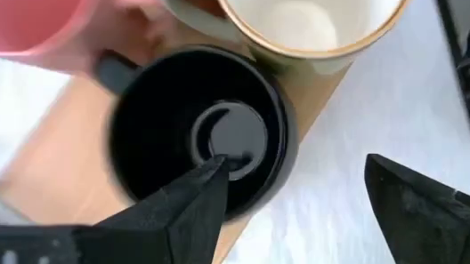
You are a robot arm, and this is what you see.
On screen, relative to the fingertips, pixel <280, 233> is lower.
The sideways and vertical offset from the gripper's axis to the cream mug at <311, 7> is 0.3 inches to the right and 2.3 inches up.
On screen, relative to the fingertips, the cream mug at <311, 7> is higher.
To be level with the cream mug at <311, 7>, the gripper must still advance 2.1 inches.
